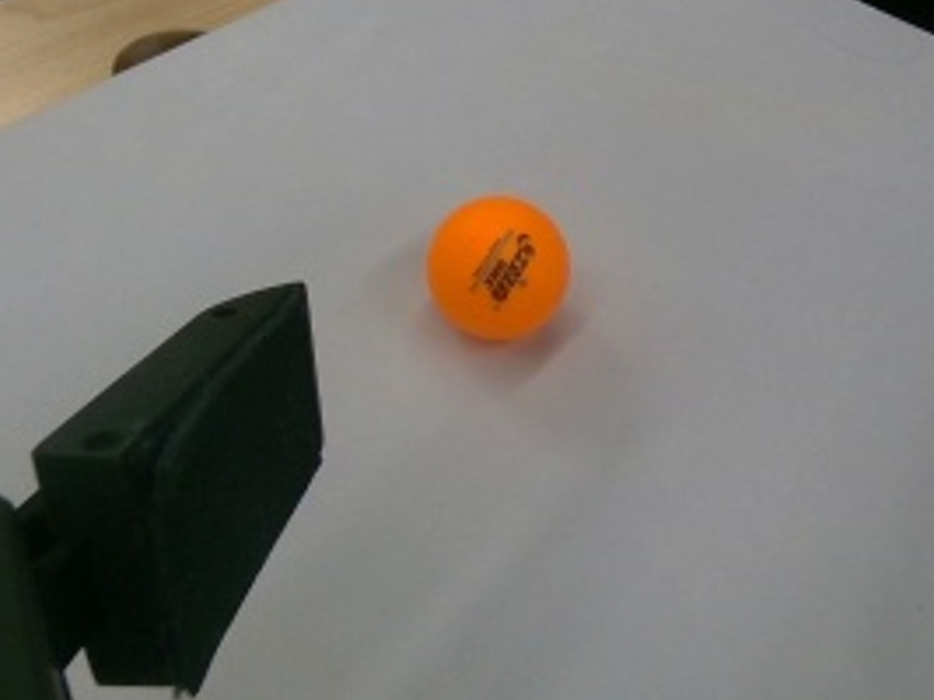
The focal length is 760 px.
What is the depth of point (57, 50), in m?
0.309
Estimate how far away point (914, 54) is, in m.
0.349
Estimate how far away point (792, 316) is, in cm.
24.6
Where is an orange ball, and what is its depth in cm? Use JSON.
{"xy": [498, 250], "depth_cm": 19.8}
